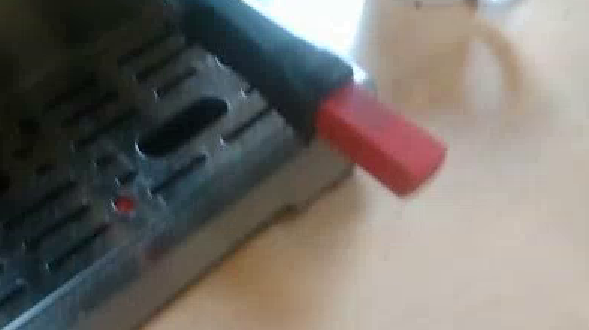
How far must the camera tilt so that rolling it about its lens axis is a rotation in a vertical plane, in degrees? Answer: 48
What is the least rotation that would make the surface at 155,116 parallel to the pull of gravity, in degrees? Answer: 86
